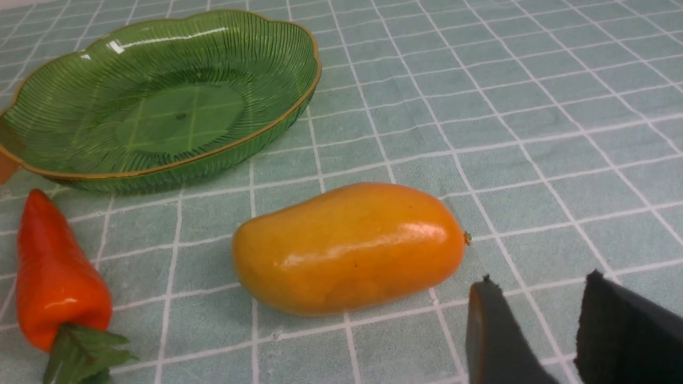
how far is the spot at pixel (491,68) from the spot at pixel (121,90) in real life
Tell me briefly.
Somewhere around 33.5 cm.
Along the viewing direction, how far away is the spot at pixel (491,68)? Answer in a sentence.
It's about 42.6 cm away.
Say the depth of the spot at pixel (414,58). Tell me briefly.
About 45.4 cm from the camera.
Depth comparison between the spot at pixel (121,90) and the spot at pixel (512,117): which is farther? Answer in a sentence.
The spot at pixel (121,90) is farther.
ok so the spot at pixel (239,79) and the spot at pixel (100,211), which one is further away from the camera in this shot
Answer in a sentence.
It's the spot at pixel (239,79).
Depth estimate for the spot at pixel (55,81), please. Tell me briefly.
About 41.3 cm from the camera.
